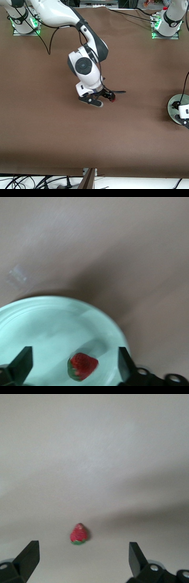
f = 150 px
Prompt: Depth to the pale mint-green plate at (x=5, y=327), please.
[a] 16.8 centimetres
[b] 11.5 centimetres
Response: [a]

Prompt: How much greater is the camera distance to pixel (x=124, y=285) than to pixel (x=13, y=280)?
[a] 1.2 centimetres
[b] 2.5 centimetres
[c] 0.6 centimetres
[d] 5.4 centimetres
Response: [b]

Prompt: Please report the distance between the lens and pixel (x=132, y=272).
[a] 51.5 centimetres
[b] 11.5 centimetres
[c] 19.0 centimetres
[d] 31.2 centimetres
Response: [c]

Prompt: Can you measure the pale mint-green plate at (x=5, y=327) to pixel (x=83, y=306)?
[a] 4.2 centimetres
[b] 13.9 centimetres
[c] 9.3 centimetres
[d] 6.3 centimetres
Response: [c]

